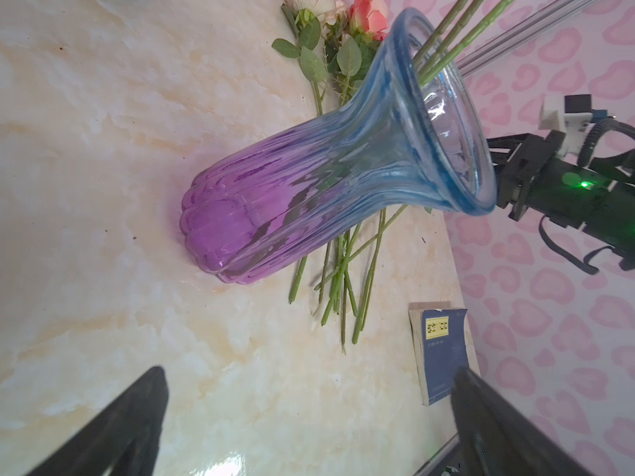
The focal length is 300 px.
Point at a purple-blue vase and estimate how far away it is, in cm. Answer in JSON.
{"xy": [399, 148], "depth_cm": 12.9}
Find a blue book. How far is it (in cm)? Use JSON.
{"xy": [437, 326], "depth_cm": 51.3}
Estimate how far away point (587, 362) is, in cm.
57.1
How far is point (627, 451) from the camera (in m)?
0.524
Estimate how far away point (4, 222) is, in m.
0.185
